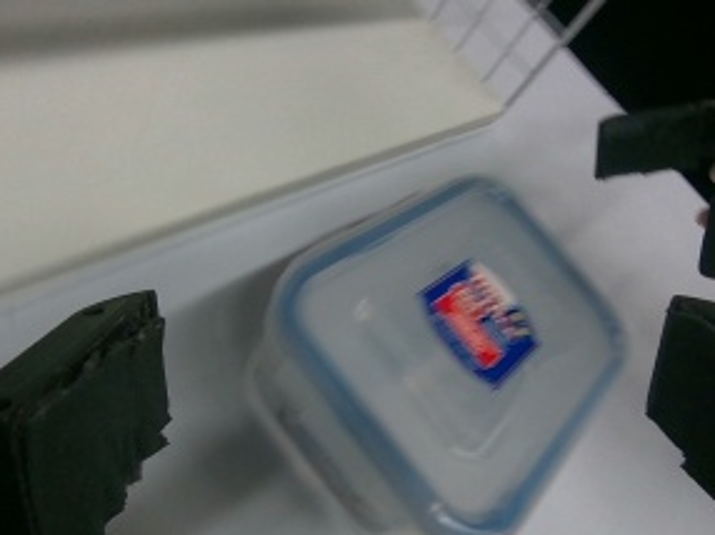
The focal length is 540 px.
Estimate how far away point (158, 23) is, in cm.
22.2
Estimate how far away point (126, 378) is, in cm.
8.2
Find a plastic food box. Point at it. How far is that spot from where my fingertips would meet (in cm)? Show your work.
Where the fingertips would meet: pixel (403, 336), depth ≈ 11.4 cm
Plastic food box: pixel (436, 358), depth ≈ 15.5 cm
Forward = object depth - fingertip depth = 15.5 - 11.4 = 4.1 cm
Right of the fingertips ≈ 1.3 cm
Down from the fingertips ≈ 0.9 cm
Straight-line distance = √(forward² + right² + down²) = √(4.1² + 1.3² + 0.9²) = 4.4 cm
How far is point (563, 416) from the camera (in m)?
0.17
